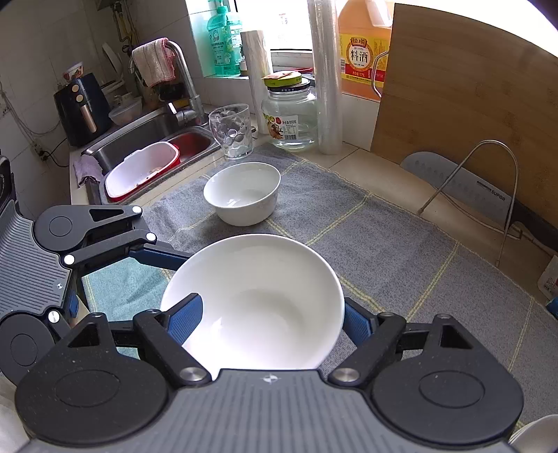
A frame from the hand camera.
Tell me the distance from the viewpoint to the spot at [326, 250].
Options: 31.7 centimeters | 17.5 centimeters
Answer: 31.7 centimeters
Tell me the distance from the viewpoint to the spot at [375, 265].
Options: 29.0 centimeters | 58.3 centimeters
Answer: 29.0 centimeters
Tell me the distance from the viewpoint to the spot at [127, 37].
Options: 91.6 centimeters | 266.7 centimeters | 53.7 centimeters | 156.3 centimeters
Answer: 91.6 centimeters
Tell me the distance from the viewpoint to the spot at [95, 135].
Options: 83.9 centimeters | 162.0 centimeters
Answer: 83.9 centimeters
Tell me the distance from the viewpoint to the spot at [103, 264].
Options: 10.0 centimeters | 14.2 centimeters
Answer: 14.2 centimeters
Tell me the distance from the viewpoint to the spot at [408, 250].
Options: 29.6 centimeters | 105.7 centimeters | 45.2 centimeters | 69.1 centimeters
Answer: 29.6 centimeters
